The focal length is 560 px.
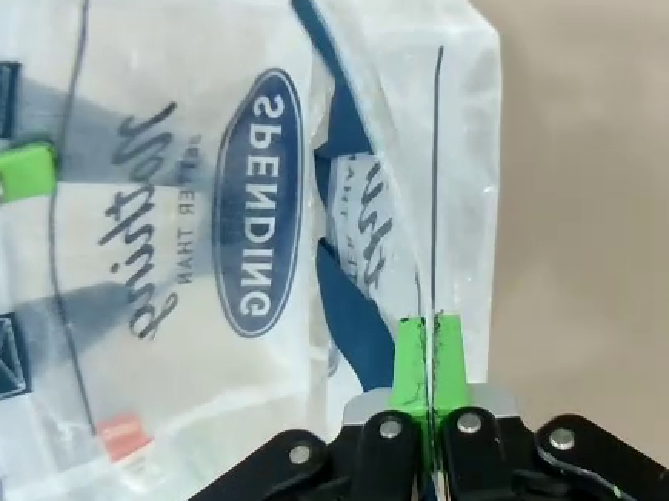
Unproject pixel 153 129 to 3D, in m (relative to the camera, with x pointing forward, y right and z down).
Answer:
(0.244, -0.084, -0.055)

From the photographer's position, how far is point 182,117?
0.819 ft

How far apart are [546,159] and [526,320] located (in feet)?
0.330

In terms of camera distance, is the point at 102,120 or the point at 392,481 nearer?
the point at 392,481

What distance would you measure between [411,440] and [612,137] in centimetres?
25.9

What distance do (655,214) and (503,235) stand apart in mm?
95

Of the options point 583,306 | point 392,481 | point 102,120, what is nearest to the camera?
point 392,481

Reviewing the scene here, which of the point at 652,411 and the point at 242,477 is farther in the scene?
the point at 652,411

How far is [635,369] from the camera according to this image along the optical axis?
0.297 metres

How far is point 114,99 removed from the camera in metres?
0.226

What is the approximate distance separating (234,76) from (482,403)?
19.7 cm

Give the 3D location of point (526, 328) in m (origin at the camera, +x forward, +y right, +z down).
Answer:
(0.331, 0.119, 0.049)

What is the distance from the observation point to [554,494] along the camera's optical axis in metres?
0.091

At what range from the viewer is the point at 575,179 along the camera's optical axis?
30.4 cm

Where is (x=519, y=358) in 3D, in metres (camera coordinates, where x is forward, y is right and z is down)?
(0.336, 0.116, 0.070)

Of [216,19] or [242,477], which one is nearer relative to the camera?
[242,477]

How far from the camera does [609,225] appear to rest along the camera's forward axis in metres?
0.297

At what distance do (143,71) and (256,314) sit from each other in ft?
0.446

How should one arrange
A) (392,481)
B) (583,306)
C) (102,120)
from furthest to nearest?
(583,306), (102,120), (392,481)

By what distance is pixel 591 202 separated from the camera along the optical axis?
0.988 ft

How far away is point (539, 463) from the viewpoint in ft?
0.306

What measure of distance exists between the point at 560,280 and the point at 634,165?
0.082 meters

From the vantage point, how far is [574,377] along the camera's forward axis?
0.318 metres
